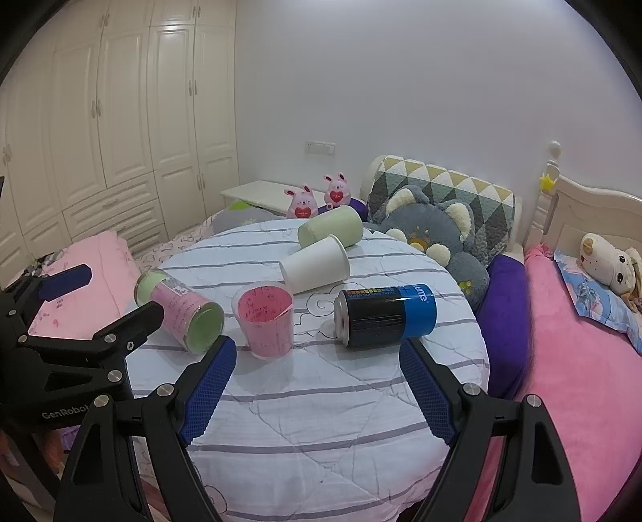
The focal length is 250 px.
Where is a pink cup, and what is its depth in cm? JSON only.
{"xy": [261, 307], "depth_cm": 26.8}
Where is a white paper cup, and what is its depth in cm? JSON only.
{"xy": [322, 263], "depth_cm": 34.2}
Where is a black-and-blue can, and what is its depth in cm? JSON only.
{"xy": [368, 316], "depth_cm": 25.2}
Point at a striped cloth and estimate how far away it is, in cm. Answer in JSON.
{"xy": [322, 432], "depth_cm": 19.2}
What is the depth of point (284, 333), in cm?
25.0
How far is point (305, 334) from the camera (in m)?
0.298
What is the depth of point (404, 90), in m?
0.918
